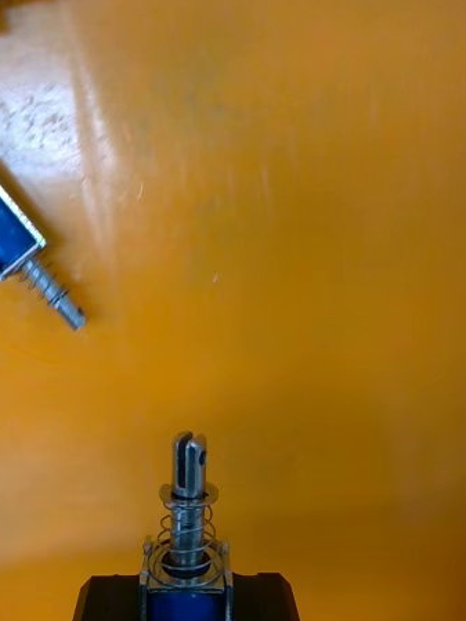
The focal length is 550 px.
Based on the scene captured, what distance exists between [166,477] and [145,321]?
51 millimetres

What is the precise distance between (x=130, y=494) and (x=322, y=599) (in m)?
0.079

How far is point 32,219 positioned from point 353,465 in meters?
0.122

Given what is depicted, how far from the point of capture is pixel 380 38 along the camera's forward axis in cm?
14.4

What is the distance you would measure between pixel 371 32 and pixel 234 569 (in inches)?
6.50

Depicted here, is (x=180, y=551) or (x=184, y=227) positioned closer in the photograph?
(x=180, y=551)

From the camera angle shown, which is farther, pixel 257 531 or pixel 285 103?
pixel 257 531

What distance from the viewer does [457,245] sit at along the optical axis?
0.160 metres

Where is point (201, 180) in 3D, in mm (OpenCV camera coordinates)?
(-9, -35, 147)

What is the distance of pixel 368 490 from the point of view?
0.582 ft

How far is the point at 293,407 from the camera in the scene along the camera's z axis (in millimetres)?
167

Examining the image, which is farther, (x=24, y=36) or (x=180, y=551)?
(x=24, y=36)

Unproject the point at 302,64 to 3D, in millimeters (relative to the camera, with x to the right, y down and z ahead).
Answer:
(17, -63, 143)

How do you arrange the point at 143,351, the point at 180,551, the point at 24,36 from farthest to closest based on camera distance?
the point at 143,351 → the point at 24,36 → the point at 180,551

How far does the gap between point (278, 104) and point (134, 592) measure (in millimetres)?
120

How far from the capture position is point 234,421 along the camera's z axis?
0.166m

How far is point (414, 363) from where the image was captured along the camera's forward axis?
0.551ft

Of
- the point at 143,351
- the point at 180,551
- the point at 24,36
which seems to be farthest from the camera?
the point at 143,351

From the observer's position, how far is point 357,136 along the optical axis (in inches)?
5.89

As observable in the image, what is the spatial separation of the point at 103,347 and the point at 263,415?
5.3 centimetres

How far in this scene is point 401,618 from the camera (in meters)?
0.192

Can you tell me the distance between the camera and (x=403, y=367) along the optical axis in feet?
0.550

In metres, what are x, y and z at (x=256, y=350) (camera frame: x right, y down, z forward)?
(0.007, 0.012, 0.161)
